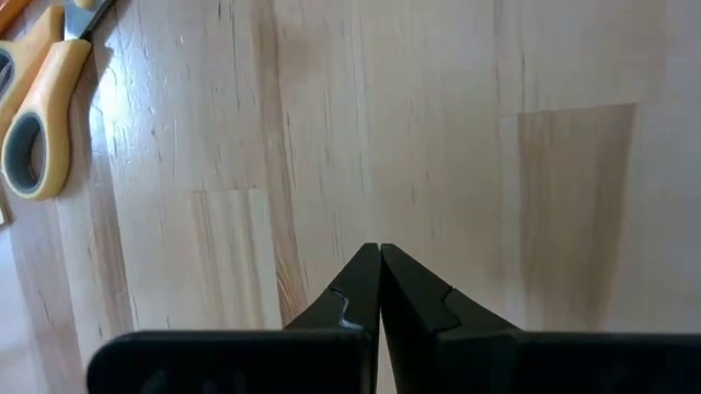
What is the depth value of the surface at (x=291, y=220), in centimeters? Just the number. 14.4
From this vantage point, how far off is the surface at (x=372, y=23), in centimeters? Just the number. 12.4
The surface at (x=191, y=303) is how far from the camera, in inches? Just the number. 6.6
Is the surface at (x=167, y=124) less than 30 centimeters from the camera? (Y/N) Y
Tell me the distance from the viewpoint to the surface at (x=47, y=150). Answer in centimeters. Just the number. 17.3
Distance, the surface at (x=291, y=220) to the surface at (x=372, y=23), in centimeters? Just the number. 8.0
